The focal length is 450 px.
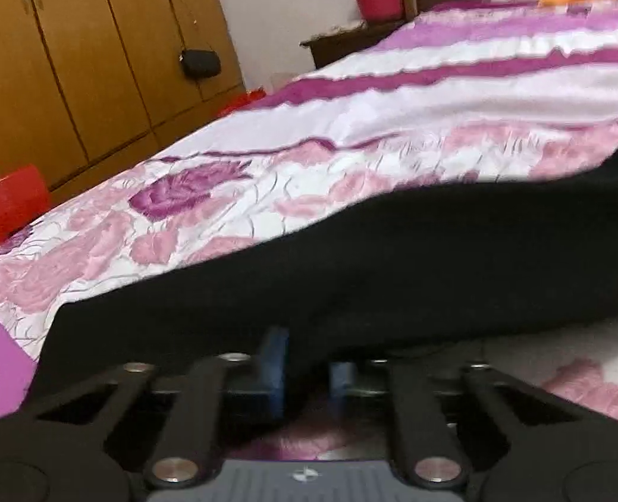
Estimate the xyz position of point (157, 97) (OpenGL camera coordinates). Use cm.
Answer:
(-72.8, 73.2, -196.7)

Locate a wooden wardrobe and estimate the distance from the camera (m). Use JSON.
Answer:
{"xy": [71, 27], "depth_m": 1.508}

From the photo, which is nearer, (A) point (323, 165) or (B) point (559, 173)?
(B) point (559, 173)

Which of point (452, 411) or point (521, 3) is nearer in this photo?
point (452, 411)

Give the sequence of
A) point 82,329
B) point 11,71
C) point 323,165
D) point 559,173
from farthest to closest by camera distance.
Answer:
1. point 11,71
2. point 323,165
3. point 559,173
4. point 82,329

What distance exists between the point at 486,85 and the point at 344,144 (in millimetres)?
177

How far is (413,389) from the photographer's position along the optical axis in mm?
87

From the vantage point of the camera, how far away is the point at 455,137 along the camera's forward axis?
0.30 metres

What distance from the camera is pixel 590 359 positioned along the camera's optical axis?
117 millimetres

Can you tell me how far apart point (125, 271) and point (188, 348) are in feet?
0.44

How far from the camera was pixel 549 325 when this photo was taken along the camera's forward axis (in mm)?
122

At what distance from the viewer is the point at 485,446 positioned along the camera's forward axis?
0.07 metres

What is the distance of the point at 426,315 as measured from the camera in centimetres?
13.8

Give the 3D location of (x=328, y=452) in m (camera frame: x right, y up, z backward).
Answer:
(0.006, -0.060, -0.122)

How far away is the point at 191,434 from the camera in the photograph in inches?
2.76

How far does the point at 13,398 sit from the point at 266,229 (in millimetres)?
172

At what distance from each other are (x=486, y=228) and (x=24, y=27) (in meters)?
1.87

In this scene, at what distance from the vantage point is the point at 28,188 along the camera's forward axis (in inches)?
52.21

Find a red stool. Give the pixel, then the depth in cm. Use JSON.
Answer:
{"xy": [11, 206], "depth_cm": 126.4}
